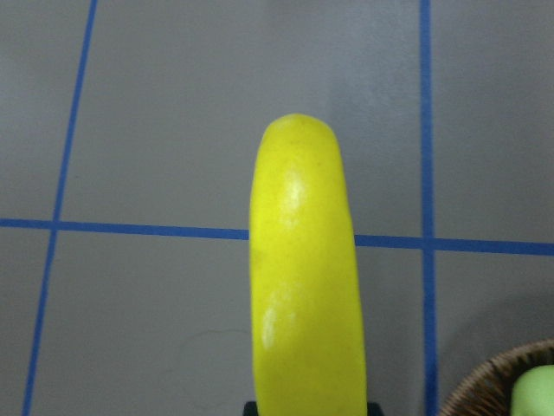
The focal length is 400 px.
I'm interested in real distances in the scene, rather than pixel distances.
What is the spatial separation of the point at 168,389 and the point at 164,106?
0.300 m

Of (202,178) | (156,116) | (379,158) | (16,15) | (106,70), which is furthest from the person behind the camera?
(16,15)

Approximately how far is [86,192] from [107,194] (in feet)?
0.096

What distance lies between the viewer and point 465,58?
36.0cm

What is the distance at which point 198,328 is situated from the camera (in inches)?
15.64

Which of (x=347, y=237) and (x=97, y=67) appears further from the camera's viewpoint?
(x=97, y=67)

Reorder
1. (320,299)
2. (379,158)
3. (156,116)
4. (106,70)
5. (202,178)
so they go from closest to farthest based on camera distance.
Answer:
(320,299) → (379,158) → (202,178) → (156,116) → (106,70)

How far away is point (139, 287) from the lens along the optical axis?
0.423 m

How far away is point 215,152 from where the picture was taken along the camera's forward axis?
0.421 m

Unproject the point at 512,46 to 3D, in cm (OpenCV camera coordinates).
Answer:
(20.7, -14.1, 35.0)

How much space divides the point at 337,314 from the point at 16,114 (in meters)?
0.542

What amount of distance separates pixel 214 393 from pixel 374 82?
1.090ft

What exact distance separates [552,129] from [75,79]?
513 mm

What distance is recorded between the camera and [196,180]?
16.66 inches

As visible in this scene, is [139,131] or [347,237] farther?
[139,131]

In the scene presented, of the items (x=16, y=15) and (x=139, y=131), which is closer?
(x=139, y=131)

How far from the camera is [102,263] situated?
441mm

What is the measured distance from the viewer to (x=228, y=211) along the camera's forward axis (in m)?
0.406

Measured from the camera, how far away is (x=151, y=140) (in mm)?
448

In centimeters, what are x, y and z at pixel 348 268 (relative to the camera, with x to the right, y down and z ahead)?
(2.3, 2.0, 13.1)

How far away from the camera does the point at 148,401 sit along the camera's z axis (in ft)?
1.307

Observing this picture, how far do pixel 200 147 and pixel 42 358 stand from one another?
29.3 centimetres

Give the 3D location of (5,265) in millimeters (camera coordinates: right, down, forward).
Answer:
(-325, 71, 476)
